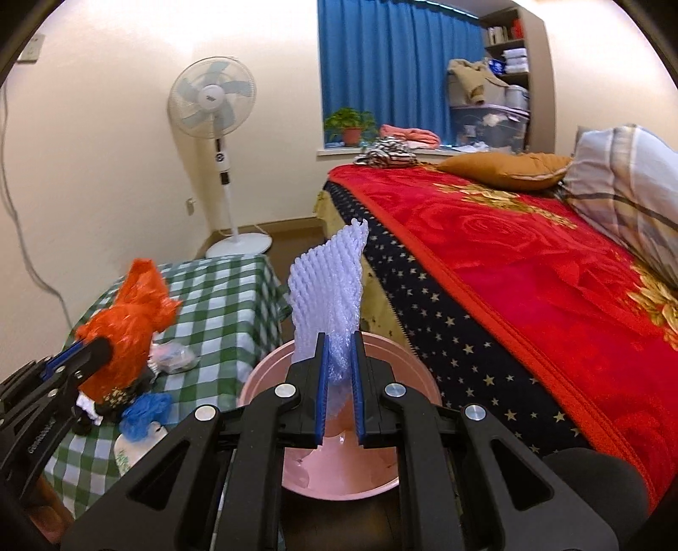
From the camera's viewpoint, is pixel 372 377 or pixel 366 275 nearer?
pixel 372 377

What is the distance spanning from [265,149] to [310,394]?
1574 mm

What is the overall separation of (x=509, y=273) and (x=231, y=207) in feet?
4.489

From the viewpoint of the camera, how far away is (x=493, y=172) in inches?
24.77

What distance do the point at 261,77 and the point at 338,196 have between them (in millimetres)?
1035

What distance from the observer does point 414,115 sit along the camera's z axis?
1929mm

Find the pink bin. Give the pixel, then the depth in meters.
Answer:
[415,373], 0.333 meters

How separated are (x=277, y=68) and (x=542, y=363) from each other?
1.691 metres

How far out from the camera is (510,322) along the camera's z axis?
0.199 m

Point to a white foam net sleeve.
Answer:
(328, 292)

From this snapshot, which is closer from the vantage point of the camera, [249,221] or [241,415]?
[241,415]

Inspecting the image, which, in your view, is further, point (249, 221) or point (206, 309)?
point (249, 221)

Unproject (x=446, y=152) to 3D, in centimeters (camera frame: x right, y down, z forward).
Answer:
(77.4, -90.2, 159.2)

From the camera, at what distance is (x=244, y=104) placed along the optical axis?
3.289 feet

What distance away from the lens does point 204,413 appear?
64mm

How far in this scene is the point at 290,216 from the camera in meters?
1.624

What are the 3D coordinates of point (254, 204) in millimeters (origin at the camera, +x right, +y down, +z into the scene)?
(-524, -464, 1521)

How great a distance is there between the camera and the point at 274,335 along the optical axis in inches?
20.26

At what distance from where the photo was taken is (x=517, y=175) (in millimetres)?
585
